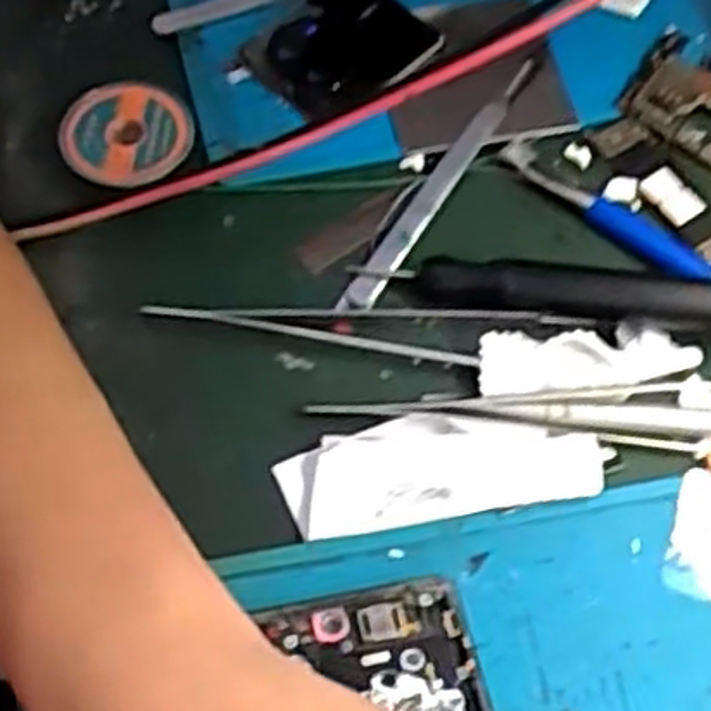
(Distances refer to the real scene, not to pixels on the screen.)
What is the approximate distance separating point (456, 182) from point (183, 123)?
0.10 m

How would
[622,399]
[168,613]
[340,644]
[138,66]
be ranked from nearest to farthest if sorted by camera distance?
[168,613] < [340,644] < [622,399] < [138,66]

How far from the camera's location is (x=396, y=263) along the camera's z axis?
36.3 centimetres

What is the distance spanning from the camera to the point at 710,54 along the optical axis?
0.41 metres

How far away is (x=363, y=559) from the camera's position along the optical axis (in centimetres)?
31.6

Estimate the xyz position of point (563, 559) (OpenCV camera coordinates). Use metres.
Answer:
(0.061, 0.060, 0.318)

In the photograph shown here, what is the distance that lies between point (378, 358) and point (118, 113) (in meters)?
0.13

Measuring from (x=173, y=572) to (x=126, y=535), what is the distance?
15mm

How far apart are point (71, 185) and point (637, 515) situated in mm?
214

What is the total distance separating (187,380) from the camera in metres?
0.34

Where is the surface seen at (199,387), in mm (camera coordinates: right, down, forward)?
(-50, 10, 344)

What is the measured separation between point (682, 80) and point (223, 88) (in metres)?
0.17

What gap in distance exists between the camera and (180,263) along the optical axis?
35.8 centimetres

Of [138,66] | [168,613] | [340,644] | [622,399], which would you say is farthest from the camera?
[138,66]

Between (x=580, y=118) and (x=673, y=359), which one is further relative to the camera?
(x=580, y=118)

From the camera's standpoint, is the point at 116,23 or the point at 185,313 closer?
the point at 185,313

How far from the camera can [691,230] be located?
376mm

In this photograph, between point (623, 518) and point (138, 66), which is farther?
point (138, 66)

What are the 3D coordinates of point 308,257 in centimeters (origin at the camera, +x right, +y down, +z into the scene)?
(-1.6, -3.3, 36.4)

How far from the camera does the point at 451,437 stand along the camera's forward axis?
33.4cm

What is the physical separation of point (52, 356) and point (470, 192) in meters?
0.16

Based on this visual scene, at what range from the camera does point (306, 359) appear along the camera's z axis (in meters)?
0.35

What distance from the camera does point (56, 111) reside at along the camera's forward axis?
374mm
